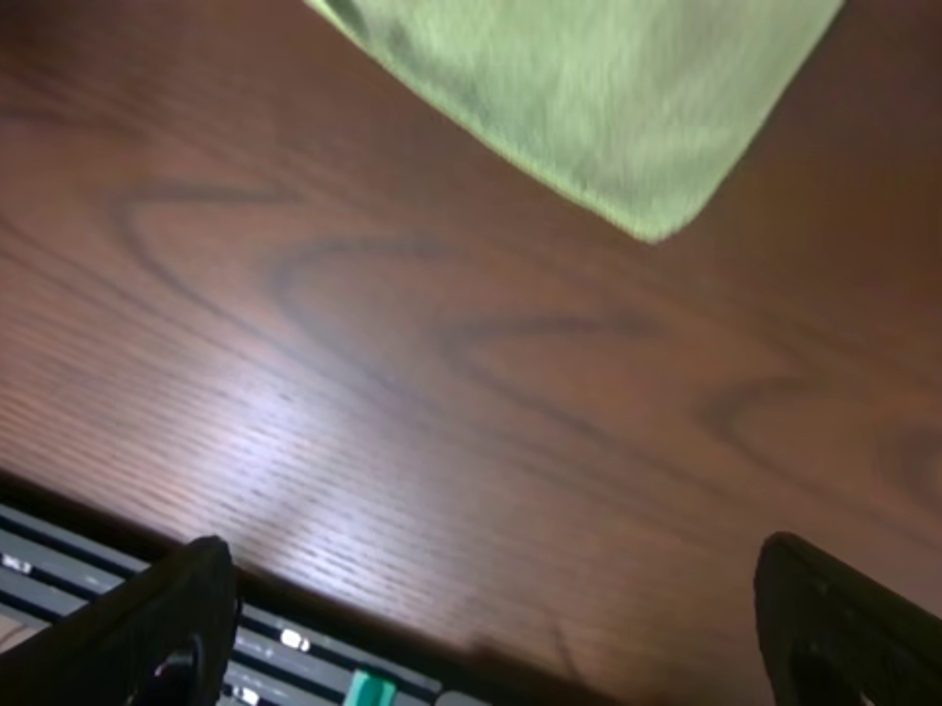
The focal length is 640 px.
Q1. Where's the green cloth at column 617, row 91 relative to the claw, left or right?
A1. Right.

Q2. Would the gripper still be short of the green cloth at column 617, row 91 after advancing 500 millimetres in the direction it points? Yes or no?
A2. No.

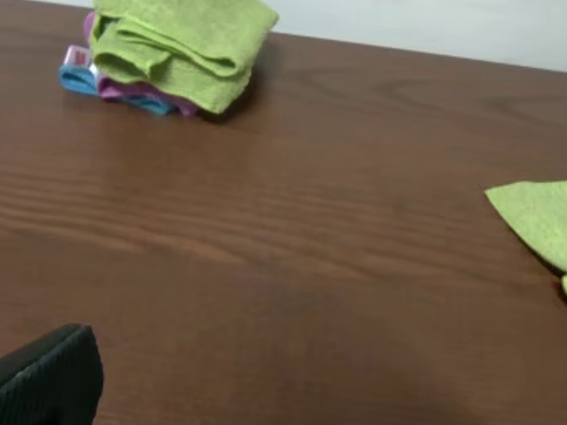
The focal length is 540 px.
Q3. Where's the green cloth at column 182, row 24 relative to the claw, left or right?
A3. Left.

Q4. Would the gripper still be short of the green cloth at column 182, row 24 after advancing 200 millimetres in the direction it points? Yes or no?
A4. Yes.

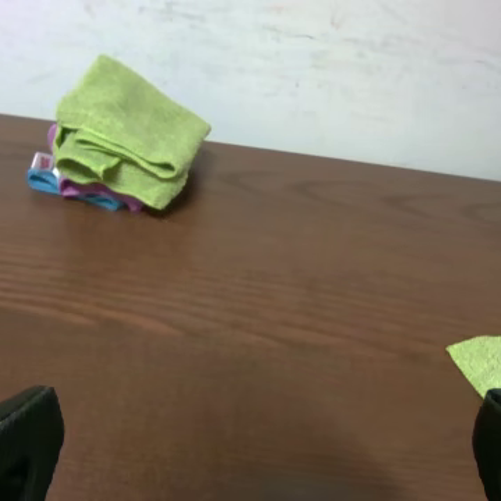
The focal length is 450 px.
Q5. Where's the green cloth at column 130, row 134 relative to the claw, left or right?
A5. Left.

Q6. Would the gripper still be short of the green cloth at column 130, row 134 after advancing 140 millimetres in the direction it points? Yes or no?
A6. Yes.

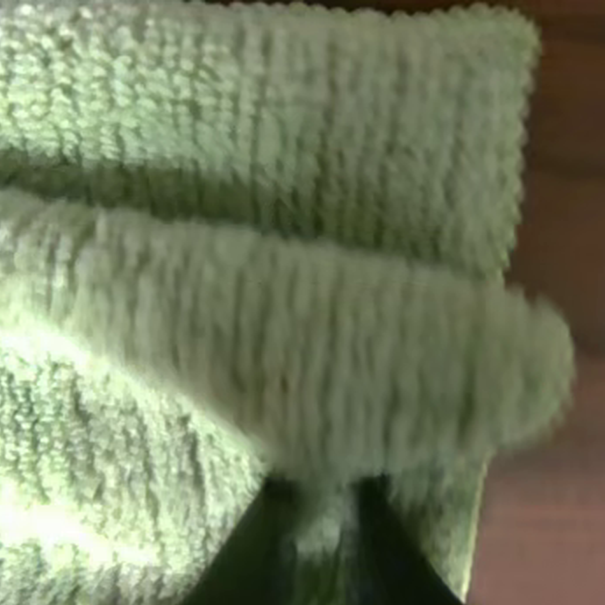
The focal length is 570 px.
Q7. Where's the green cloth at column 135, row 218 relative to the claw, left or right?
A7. Left.

